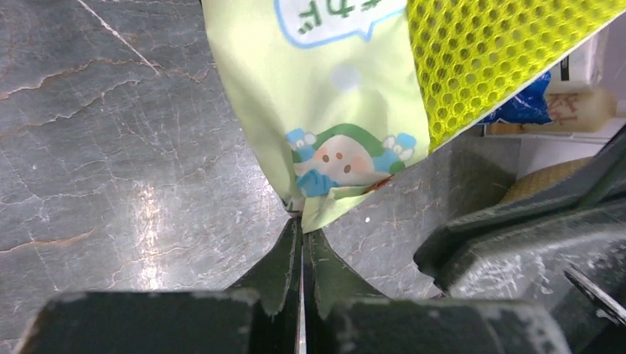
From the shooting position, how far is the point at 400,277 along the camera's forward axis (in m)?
0.49

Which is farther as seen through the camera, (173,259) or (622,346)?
(173,259)

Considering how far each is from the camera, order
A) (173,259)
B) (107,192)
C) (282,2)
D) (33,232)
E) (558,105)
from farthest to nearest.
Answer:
(558,105) → (173,259) → (107,192) → (33,232) → (282,2)

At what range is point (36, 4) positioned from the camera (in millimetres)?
202

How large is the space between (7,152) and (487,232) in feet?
0.81

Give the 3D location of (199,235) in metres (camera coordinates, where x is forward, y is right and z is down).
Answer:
(0.288, -0.091, 0.047)

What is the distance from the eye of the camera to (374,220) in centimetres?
43.8

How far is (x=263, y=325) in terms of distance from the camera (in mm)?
39

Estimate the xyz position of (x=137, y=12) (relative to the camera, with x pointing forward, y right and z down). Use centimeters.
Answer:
(23.6, -11.6, -10.9)

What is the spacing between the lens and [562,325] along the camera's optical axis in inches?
4.18

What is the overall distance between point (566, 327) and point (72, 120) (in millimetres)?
264

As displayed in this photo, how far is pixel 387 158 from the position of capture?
0.12m

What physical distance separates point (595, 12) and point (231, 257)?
0.28 meters

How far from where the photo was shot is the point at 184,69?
262mm

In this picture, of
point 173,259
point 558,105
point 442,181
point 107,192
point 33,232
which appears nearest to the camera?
point 33,232

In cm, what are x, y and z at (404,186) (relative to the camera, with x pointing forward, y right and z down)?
(47.0, 11.8, 1.2)

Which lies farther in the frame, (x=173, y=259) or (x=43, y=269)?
(x=173, y=259)

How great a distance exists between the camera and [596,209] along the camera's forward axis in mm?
100

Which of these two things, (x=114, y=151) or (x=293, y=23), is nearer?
(x=293, y=23)

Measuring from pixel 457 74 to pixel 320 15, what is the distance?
4.5 cm

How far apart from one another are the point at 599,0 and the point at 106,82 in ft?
0.81

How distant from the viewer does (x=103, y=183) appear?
0.777 feet
